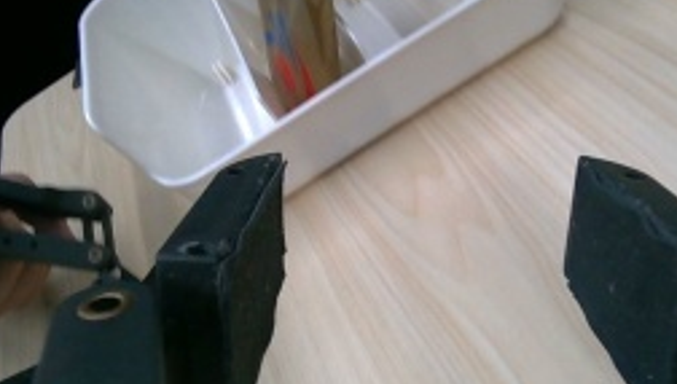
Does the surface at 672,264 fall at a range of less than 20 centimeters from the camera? yes
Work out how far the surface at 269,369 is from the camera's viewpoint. 25.5 centimeters
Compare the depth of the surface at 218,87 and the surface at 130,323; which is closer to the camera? the surface at 130,323
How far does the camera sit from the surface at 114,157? 40.5 centimeters
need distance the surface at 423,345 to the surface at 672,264 16.6 centimeters
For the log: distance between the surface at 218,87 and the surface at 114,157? 8.9 centimeters
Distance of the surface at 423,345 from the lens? 22.9 centimeters
